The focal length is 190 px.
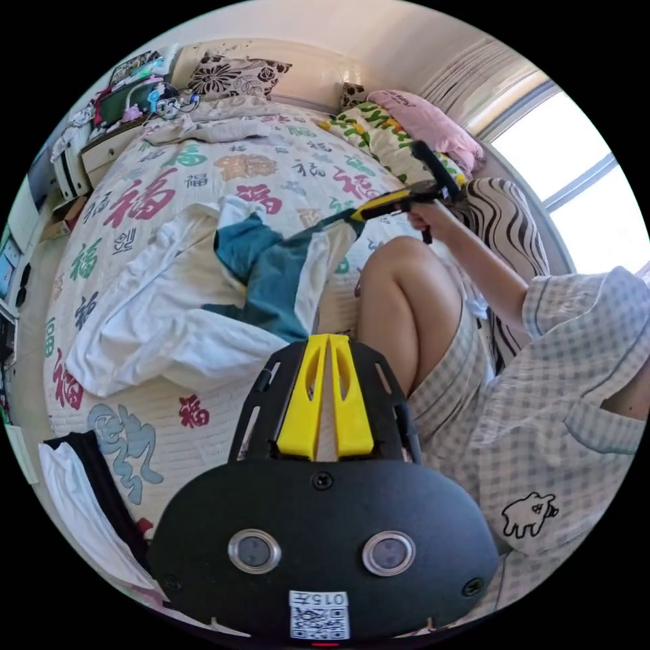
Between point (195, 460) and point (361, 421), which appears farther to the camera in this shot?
point (195, 460)

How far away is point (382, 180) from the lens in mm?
795

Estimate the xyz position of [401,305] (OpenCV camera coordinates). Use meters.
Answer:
(0.129, -0.043, 0.313)

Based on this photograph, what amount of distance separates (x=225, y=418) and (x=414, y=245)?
0.485 metres

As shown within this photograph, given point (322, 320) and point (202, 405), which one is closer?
point (202, 405)

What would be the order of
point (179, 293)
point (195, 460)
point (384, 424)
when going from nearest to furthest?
point (384, 424)
point (195, 460)
point (179, 293)

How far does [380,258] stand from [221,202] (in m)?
0.425

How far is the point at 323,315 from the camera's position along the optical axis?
40.9cm

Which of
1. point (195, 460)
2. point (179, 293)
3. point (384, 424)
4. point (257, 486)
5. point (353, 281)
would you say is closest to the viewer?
point (257, 486)

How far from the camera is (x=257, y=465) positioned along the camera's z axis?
0.158 feet

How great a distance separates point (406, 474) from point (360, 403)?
35 mm

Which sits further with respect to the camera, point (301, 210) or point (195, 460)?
point (301, 210)

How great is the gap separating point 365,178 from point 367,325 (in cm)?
80.7

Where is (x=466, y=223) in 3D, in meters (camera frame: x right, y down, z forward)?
(0.903, -0.693, 0.916)

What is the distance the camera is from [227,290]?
0.337 metres

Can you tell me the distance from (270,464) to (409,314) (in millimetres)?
317

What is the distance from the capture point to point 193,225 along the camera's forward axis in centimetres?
35.1

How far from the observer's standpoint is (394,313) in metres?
0.315

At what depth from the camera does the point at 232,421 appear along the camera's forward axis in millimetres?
290

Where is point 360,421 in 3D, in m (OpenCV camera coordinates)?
(0.013, 0.035, 0.068)

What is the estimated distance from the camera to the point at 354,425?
6.7cm

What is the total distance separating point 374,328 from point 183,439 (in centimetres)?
40.1

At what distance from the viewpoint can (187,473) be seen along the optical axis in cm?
22.5
